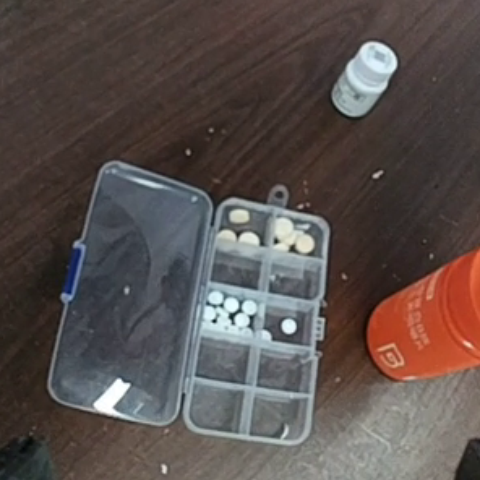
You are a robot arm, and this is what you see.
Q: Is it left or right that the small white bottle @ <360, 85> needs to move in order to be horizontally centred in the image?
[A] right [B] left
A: B
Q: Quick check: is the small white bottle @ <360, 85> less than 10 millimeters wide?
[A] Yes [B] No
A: B
